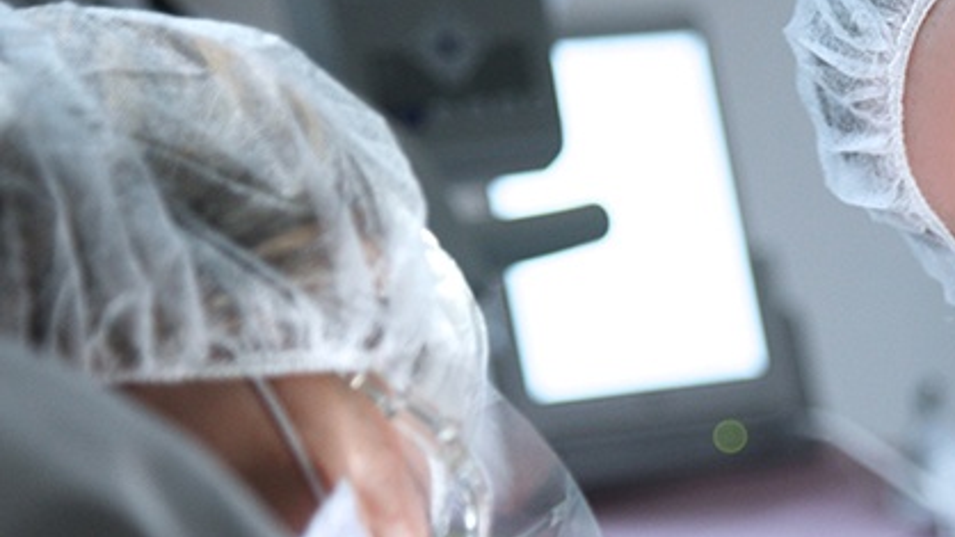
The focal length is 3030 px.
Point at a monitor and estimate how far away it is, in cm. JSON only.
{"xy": [652, 279], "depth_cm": 193.9}
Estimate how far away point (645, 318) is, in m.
1.929
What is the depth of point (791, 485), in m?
1.906
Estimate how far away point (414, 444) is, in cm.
88.4
